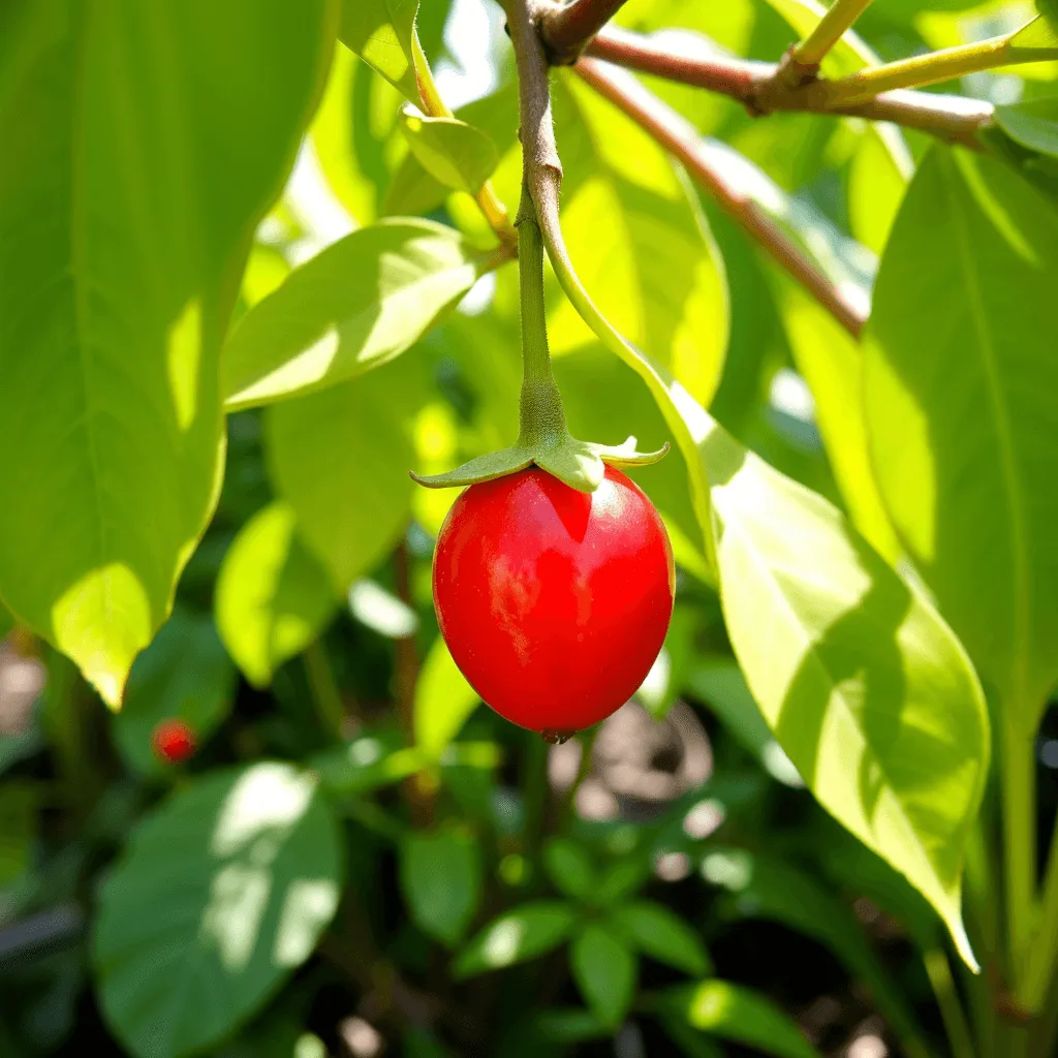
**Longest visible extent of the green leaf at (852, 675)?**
5.8 cm

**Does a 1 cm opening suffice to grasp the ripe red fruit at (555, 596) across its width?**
no

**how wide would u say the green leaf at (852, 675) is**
2.0 cm

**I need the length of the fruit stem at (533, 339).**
2.3 cm

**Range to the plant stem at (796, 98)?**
15.7 cm

